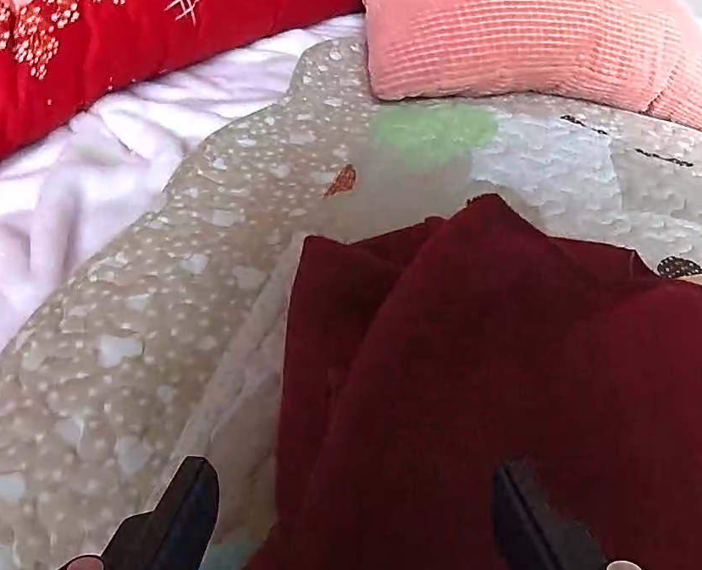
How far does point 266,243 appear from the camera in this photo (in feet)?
0.838

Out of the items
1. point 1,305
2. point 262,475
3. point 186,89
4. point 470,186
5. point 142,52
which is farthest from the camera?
point 186,89

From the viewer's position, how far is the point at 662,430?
0.151m

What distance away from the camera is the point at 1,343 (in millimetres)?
203

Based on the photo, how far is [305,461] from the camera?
15.7 centimetres

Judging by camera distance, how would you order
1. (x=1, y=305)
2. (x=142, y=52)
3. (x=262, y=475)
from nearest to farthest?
1. (x=262, y=475)
2. (x=1, y=305)
3. (x=142, y=52)

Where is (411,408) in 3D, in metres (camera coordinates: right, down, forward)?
(0.018, 0.036, 0.152)

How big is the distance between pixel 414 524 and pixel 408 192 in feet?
0.690

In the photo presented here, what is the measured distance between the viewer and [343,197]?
11.51 inches

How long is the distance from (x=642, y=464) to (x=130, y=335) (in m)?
0.198

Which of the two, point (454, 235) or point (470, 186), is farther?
point (470, 186)

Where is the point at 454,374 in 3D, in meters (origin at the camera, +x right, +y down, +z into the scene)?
(0.033, 0.028, 0.164)

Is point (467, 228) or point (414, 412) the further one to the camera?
point (467, 228)

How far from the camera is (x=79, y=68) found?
0.308 m

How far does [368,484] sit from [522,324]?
0.278 ft

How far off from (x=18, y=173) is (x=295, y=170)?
0.190 metres

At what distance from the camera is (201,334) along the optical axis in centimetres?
21.0

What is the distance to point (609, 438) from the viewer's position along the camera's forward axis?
149 mm

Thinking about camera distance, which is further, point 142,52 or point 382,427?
point 142,52

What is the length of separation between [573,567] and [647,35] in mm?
459

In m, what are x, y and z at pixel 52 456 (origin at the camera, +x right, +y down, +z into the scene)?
(-0.107, 0.058, 0.158)

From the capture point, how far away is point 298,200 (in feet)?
0.946

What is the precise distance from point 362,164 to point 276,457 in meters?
0.204
